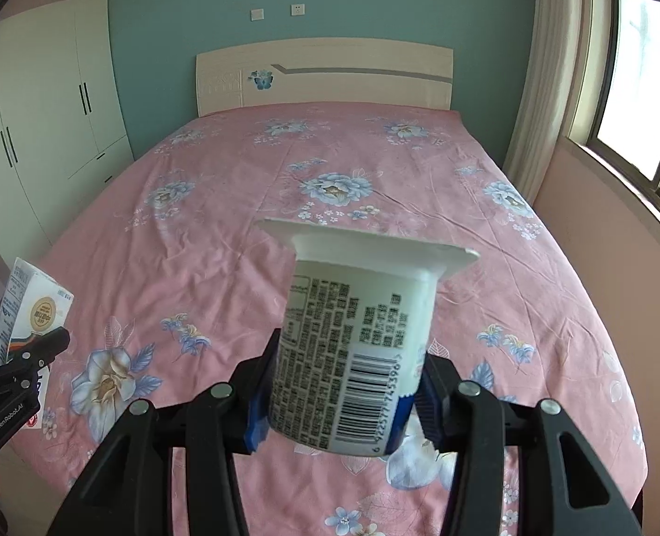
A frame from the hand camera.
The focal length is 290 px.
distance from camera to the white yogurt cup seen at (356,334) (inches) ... 3
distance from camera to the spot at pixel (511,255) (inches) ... 25
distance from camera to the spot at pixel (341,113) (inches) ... 60
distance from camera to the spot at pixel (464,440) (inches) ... 2
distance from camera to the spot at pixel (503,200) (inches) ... 33
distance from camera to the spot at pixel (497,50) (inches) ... 50
